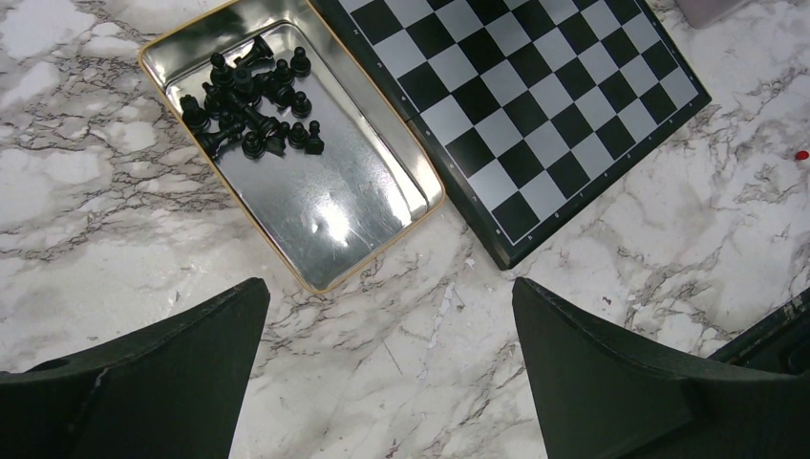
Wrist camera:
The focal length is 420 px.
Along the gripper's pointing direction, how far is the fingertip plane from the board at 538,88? ~24.2 cm
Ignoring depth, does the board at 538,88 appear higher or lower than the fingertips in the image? higher
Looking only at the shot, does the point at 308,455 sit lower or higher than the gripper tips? lower
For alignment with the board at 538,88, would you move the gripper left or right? right
